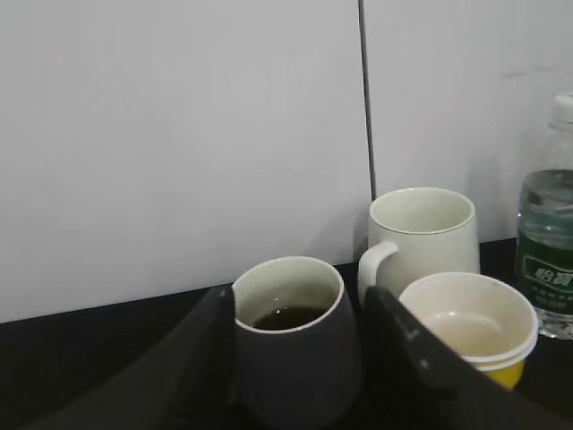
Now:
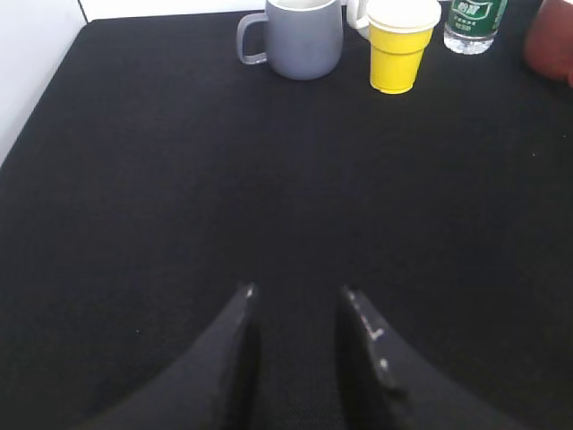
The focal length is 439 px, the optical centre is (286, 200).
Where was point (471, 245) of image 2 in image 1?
out of view
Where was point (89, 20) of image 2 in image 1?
out of view
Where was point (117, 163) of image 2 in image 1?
out of view
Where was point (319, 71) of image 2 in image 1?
[329, 417]
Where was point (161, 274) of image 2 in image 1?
out of view
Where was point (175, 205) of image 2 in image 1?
out of view
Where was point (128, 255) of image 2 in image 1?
out of view
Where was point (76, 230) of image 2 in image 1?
out of view
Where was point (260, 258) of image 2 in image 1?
out of view
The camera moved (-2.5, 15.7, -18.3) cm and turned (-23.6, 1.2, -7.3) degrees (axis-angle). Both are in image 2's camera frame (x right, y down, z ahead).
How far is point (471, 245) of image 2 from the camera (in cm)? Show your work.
In image 1: out of view, so can't triangulate
Estimated depth ≈ 33.3 cm
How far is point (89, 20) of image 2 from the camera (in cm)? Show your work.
In image 1: out of view, so can't triangulate
Estimated depth ≈ 61.7 cm
